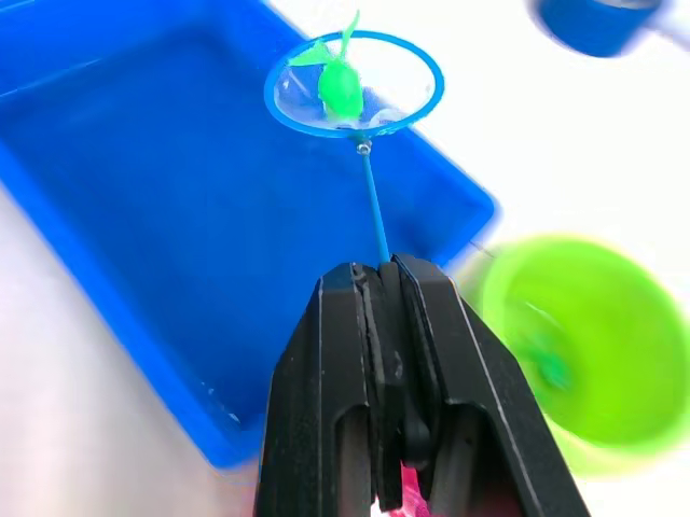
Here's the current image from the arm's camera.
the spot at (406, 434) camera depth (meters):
0.060
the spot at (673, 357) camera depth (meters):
0.201
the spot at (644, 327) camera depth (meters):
0.217
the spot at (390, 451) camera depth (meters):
0.063
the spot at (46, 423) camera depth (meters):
0.206
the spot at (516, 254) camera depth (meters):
0.219
